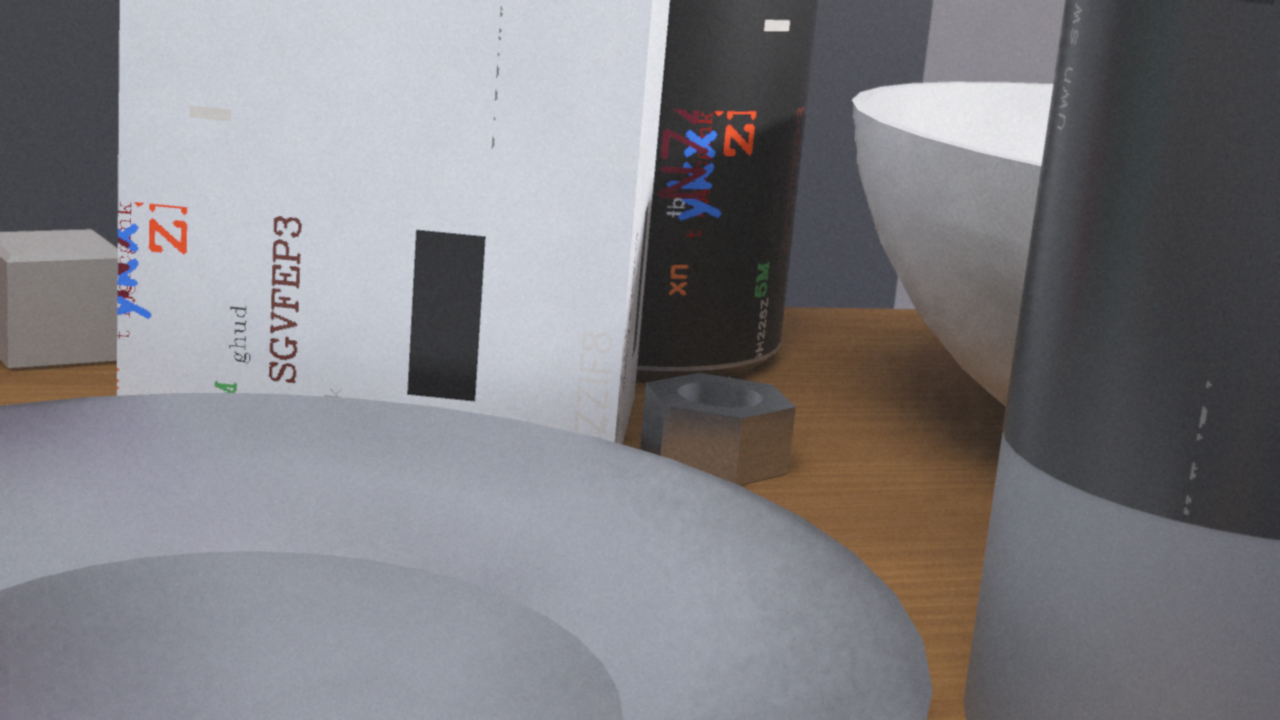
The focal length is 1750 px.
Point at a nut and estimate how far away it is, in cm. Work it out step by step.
Location: (719, 432)
Edges: (643, 416), (791, 440)
Size in pixels = √((791 - 643)² + (440 - 416)²) = 150 px
Physical size ≈ 2.9 cm
Depth = focal length · physical size / size in pixels = 1750 · 2.9 / 150 = 33.8 cm
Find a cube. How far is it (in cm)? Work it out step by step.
Location: (57, 300)
Edges: (58, 367), (59, 231)
Size in pixels = √((59 - 58)² + (367 - 231)²) = 136 px
Physical size ≈ 3.0 cm
Depth = focal length · physical size / size in pixels = 1750 · 3.0 / 136 = 38.6 cm
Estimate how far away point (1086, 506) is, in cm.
21.1
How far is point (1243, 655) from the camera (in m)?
0.204
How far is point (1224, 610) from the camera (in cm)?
20.4
